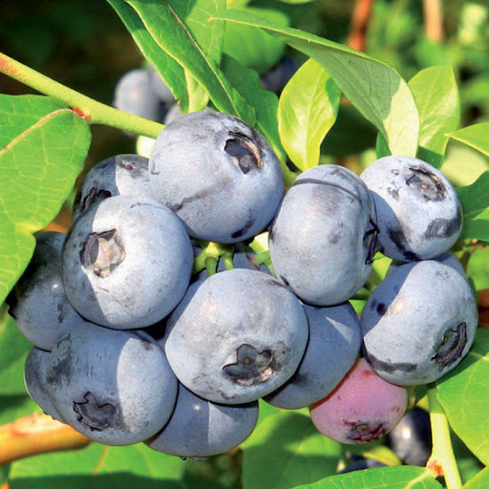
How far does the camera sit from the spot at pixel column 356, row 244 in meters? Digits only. 0.140
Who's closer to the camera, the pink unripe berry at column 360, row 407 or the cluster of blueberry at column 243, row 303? cluster of blueberry
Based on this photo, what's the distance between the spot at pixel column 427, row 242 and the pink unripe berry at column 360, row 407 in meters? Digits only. 0.026
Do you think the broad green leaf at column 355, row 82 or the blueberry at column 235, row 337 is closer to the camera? blueberry
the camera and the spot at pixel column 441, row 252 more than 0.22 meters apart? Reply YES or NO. NO
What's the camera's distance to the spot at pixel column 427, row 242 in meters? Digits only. 0.147
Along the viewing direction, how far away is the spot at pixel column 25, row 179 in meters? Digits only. 0.142
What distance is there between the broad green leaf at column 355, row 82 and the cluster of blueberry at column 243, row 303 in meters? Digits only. 0.039
